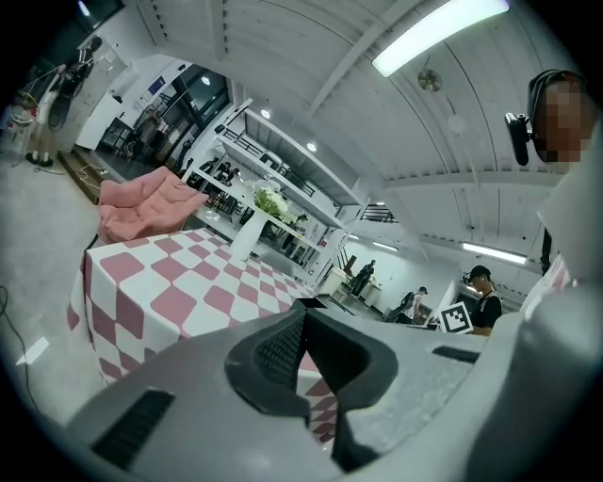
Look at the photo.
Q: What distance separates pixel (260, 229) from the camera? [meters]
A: Approximately 0.626 m
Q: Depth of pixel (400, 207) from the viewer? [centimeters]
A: Approximately 284.9 cm
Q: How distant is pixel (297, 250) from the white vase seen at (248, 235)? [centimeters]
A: Approximately 428.0 cm
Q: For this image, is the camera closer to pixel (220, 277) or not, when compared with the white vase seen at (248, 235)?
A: Yes
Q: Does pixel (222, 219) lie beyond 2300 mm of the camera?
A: No
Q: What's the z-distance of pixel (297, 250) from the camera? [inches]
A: Approximately 191.2 in
